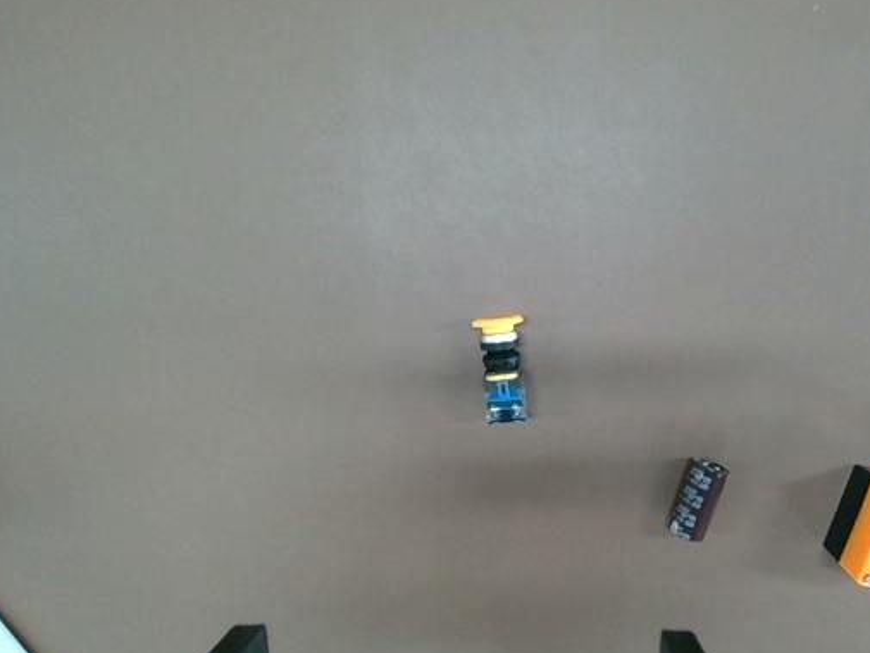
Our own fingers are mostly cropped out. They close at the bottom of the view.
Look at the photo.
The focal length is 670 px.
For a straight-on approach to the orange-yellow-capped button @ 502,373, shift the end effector 0.2 inches to the right and 1.7 inches up.
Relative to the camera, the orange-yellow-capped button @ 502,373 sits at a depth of 19.5 inches.
